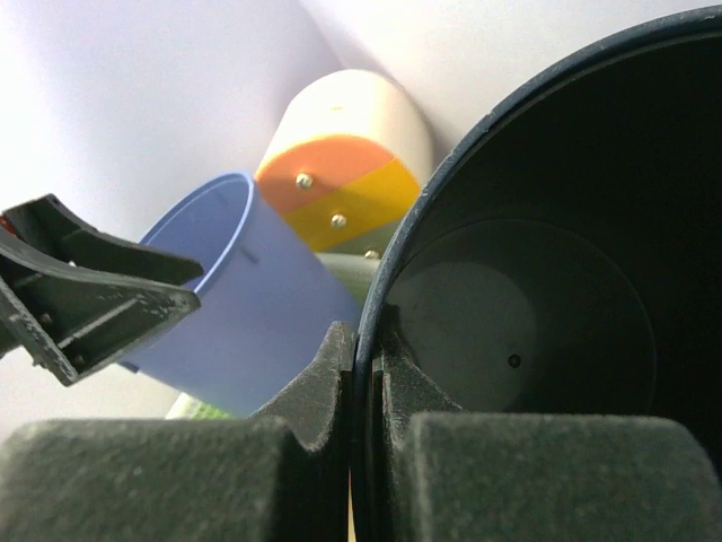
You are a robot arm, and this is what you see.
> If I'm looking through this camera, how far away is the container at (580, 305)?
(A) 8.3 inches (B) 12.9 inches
A
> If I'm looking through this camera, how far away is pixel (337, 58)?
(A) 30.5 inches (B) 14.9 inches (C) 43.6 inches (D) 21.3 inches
A
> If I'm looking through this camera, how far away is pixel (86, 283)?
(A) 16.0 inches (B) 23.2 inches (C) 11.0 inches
C
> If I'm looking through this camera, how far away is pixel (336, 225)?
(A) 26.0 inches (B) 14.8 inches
A
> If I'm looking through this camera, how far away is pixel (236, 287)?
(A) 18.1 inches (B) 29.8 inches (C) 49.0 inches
A
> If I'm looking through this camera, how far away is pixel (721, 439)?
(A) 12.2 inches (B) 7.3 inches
B
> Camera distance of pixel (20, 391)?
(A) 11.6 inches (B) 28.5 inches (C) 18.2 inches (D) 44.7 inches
B
